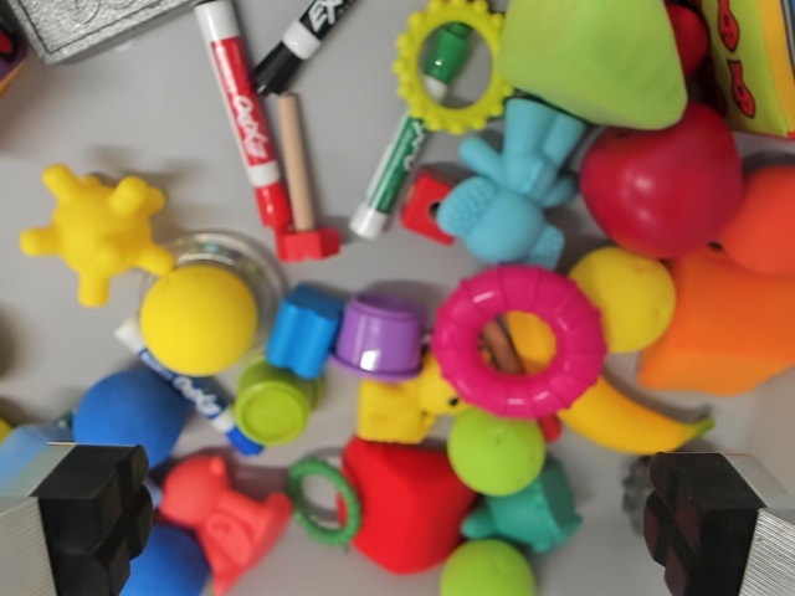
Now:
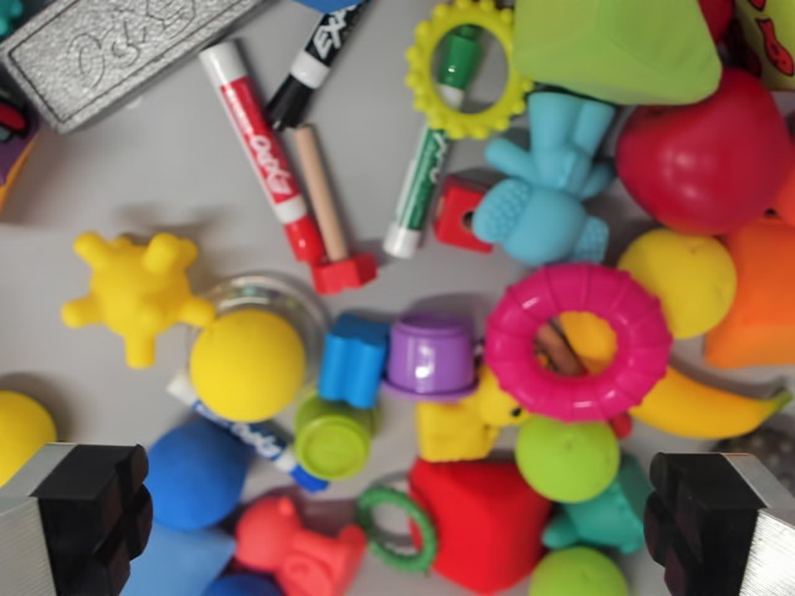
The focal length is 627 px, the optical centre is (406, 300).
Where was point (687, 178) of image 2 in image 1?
[642, 200]
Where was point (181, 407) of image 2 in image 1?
[127, 353]
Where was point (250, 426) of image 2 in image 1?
[192, 381]
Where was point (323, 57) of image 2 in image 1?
[316, 30]
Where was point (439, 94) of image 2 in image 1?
[423, 85]
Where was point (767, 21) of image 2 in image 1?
[736, 63]
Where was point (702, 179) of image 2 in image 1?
[656, 203]
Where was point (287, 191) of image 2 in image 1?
[262, 155]
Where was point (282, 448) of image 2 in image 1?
[222, 408]
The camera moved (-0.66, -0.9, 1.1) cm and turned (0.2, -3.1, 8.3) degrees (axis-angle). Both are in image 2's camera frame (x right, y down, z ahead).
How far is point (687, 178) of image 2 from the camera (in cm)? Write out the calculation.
In image 1: (642, 200)
Lens distortion: small
Corrected for the turn = (642, 200) rotated by (-0.2, 3.1, -8.3) degrees = (664, 164)
Disparity in x = 664 - 687 = -23 px
Pixels from centre = 664 - 406 = 258 px
Depth = (focal length * move right - pixels from centre * move ahead) / disparity = (627 * (-0.66) - 258 * 1.1) / (-23) = (-413.82 - 283.8) / (-23) = -697.62 / (-23) = 30.3 cm
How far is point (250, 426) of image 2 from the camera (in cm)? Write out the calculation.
In image 1: (192, 381)
Lens distortion: small
Corrected for the turn = (192, 381) rotated by (-0.2, 3.1, -8.3) degrees = (243, 409)
Disparity in y = 409 - 426 = -17 px
Pixels from centre = 409 - 300 = 109 px
Depth = (focal length * move down - pixels from centre * move ahead) / disparity = (627 * (-0.9) - 109 * 1.1) / (-17) = (-564.3 - 119.9) / (-17) = -684.2 / (-17) = 40.2 cm
